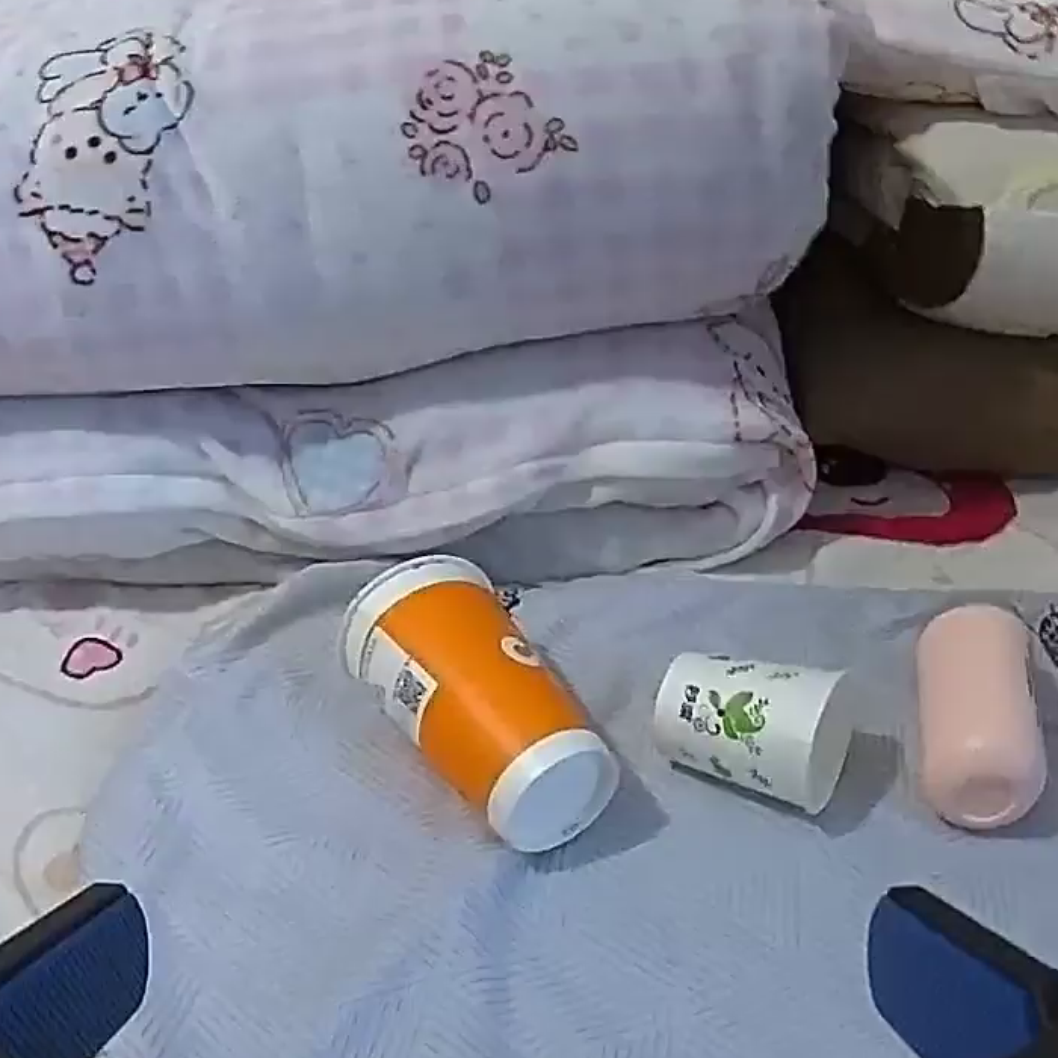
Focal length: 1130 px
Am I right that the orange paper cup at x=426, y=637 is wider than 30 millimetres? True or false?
true
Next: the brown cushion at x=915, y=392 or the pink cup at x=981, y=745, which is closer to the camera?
Closer: the pink cup
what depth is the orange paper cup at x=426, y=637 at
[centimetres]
I'd say 51.4 centimetres.
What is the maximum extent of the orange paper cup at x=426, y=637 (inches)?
It's about 6.0 inches long.
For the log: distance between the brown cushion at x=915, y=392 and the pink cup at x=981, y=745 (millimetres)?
Roughly 324 millimetres.
